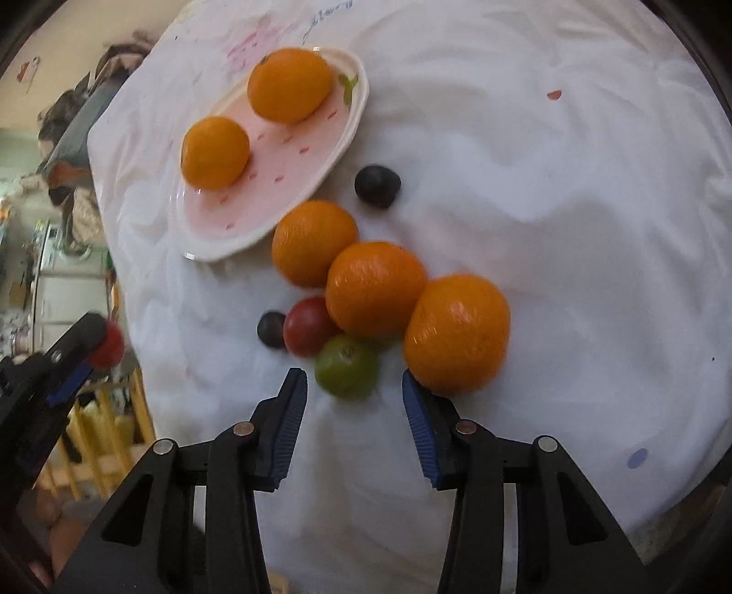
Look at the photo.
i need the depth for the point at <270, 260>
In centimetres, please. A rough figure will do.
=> Approximately 17 centimetres.
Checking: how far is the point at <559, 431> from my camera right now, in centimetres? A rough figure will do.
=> Approximately 8 centimetres.
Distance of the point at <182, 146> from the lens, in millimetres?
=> Approximately 165 millimetres.
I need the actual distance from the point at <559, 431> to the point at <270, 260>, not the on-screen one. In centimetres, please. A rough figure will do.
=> Approximately 18 centimetres.
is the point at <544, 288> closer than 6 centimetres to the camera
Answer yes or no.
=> No.
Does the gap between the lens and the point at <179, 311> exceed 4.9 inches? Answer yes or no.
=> Yes.
